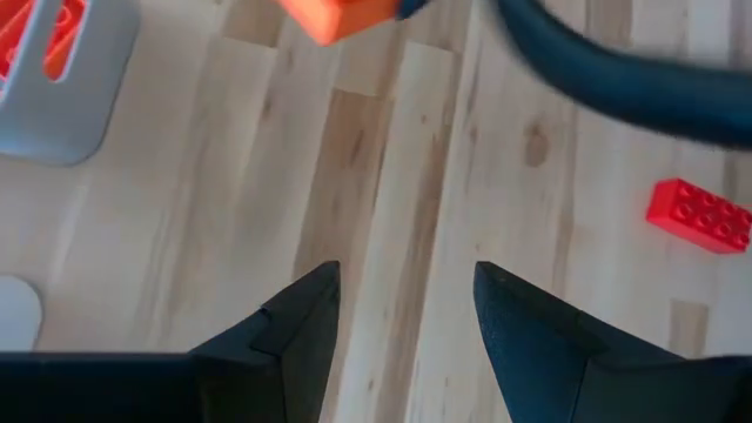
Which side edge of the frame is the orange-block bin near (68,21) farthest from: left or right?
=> right
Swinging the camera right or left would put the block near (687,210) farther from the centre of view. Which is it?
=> left
